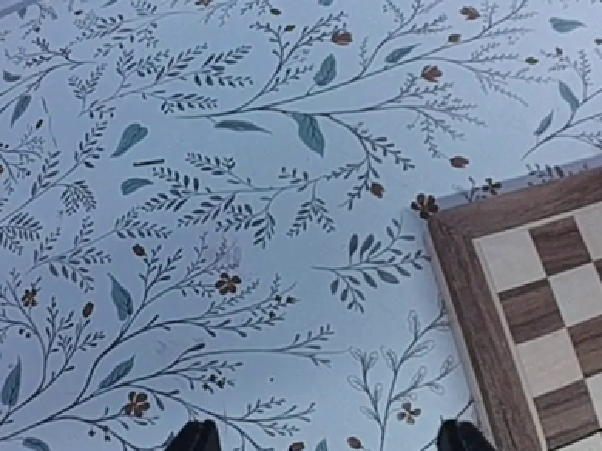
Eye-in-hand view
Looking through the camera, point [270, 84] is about 36.6cm away.
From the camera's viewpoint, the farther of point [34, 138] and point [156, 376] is point [34, 138].
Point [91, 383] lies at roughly 29.2cm from the camera.
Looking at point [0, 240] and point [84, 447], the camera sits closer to point [84, 447].
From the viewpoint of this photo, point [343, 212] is 32.0cm away.
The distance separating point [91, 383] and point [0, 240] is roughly 13.1cm.
